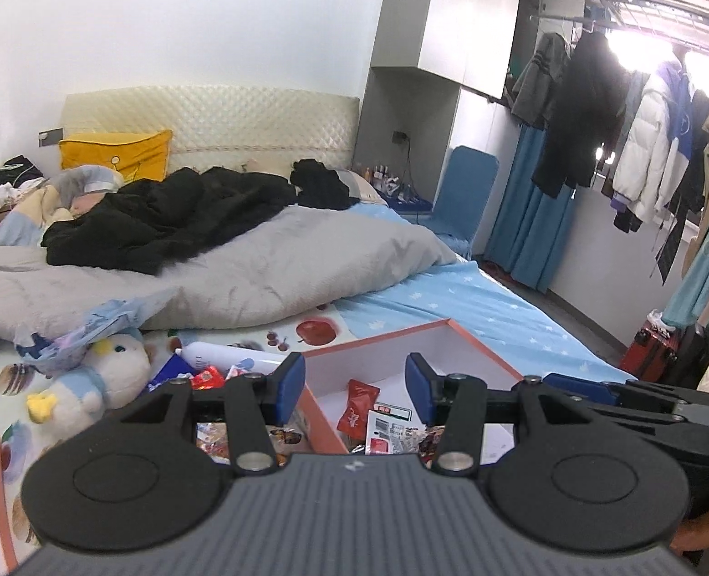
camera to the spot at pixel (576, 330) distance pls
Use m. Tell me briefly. 2.02 metres.
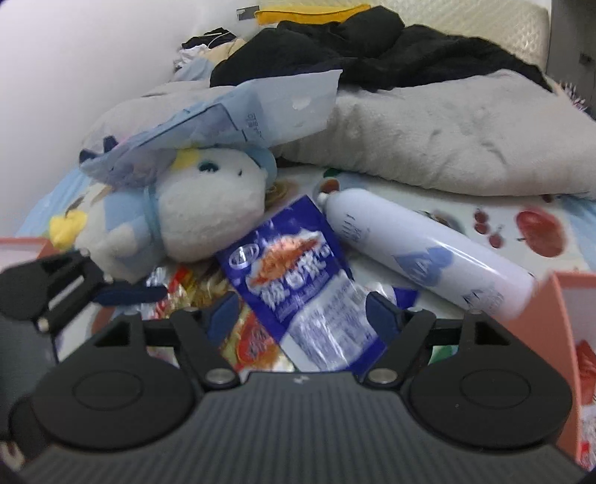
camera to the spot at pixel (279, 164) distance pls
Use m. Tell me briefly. 0.42 metres.
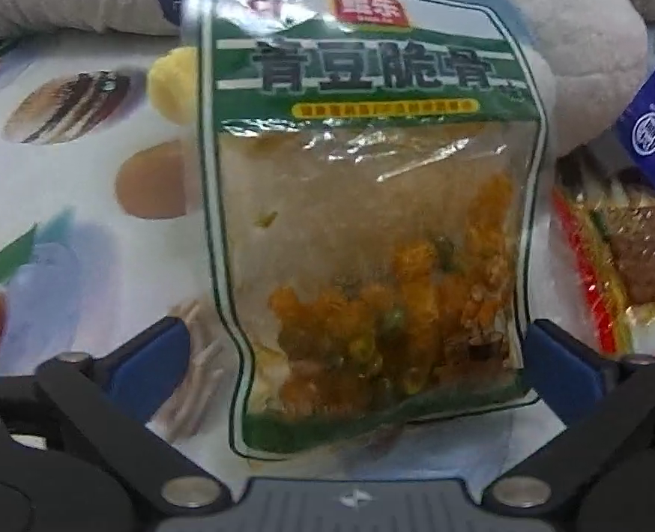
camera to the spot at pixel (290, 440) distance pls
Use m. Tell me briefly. 0.15 metres.
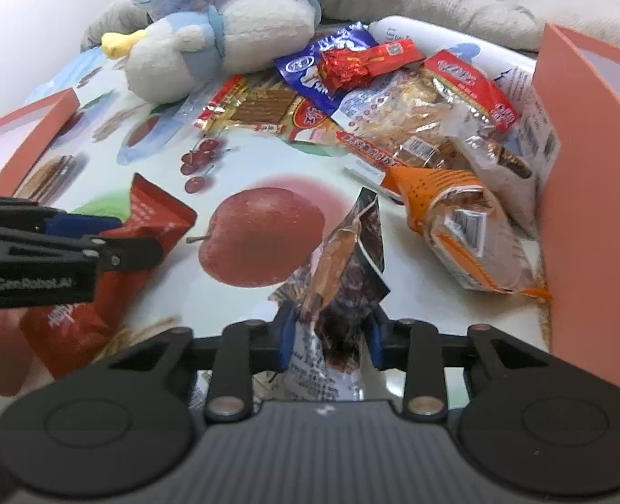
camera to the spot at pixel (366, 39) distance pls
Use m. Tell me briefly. 0.32 metres.
